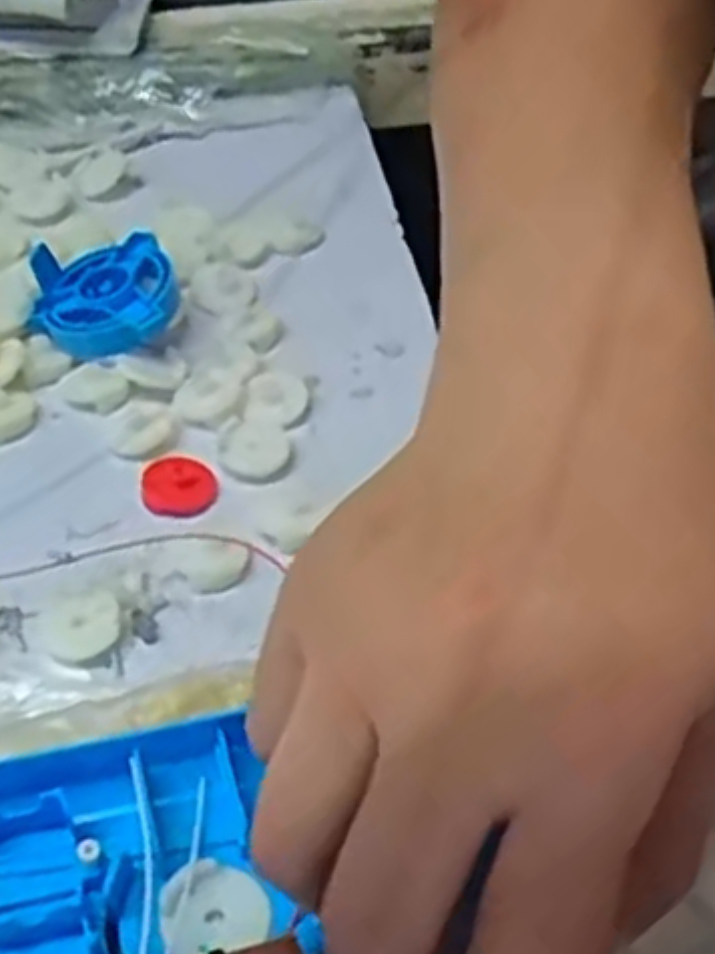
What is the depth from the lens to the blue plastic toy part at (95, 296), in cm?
43.2
